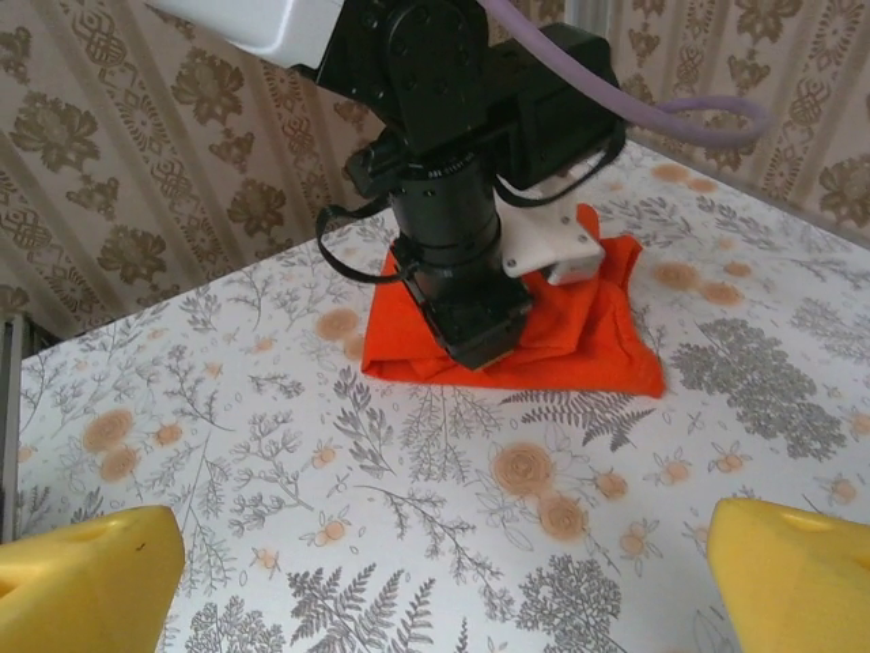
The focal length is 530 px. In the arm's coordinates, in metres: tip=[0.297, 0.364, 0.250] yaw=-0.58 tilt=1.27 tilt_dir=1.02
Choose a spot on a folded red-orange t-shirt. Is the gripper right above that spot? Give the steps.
Folded red-orange t-shirt: pixel (598, 340)
Going straight down, the gripper lands: below the picture
Gap right in the picture ≈ 0.102 m
Gap up in the picture ≈ 0.244 m
Picture right, in the arm's axes = (cos(yaw), sin(yaw)) = (cos(-0.58), sin(-0.58)) = (0.836, -0.548)
Picture up, in the arm's axes = (-sin(yaw), cos(yaw)) = (0.548, 0.836)
Move = gap right × picture right + gap up × picture up = 0.102 × (0.836, -0.548) + 0.244 × (0.548, 0.836) = (0.219, 0.148) m
Target = tip + move = (0.297, 0.364) + (0.219, 0.148) = (0.516, 0.512) m
Length of the move = √(0.219² + 0.148²) = 0.264 m
Lined up (within 0.02 m)? 0.264 ≥ 0.02, so no
